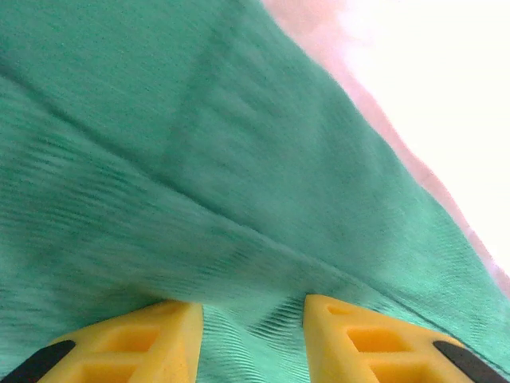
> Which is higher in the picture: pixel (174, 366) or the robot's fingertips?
the robot's fingertips
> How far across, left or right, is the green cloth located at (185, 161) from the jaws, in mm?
left 16mm
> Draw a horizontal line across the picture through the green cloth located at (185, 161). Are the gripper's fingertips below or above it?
below
